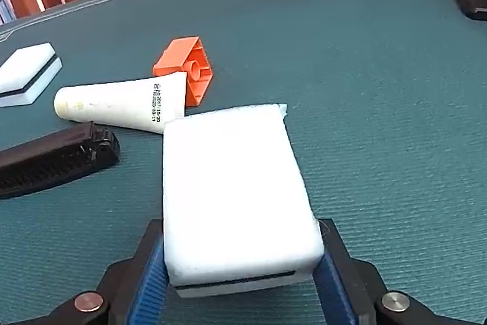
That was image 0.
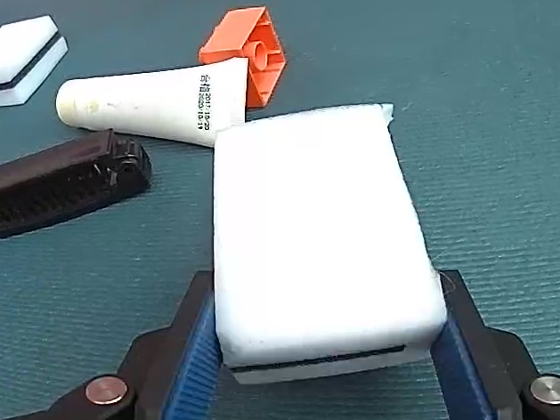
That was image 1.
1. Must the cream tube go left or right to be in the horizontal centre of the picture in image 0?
right
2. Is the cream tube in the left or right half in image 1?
left
